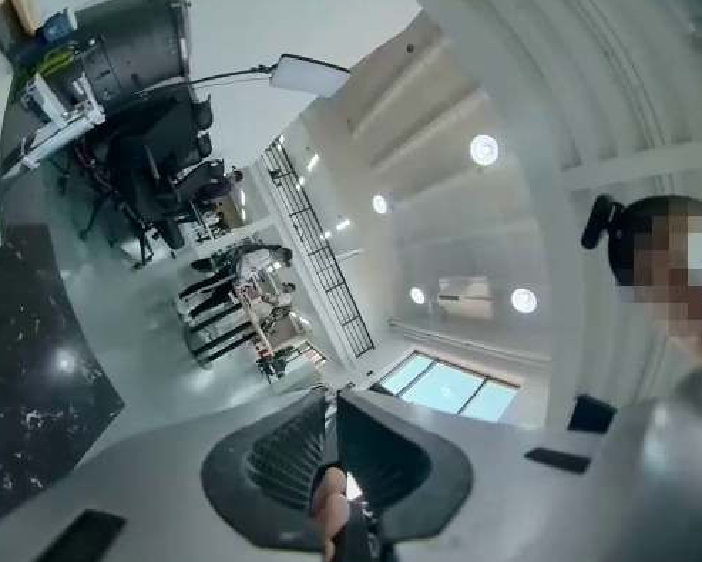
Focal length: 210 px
<question>Estimate the distance from the camera to the surface at (503, 363). No need to be exact. Say it as you would aloud.</question>
<answer>fifteen feet</answer>
<question>How far into the scene is the surface at (292, 113), counting from the camera? No need to be exact. Say it as you would aloud.</question>
<answer>nine feet</answer>
<question>Now find how far the surface at (483, 175) is from the surface at (499, 278). No need to be exact. Say it as you would aloud.</question>
<answer>eight feet</answer>
